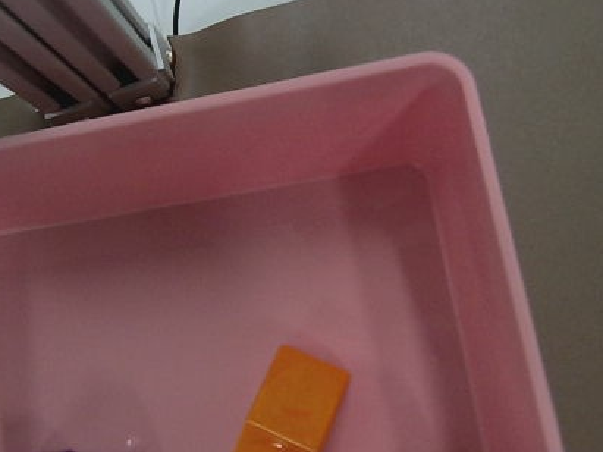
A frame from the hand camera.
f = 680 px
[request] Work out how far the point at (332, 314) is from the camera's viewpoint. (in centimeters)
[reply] 30.9 cm from the camera.
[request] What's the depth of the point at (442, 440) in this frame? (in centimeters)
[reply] I'd estimate 29.4 cm.
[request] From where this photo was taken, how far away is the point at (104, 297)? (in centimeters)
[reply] 32.4 cm, roughly.
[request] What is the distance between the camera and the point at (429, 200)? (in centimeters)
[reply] It's about 31.2 cm away.
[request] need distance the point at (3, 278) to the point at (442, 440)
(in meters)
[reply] I get 0.220 m.
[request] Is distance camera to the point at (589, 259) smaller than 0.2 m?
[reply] no
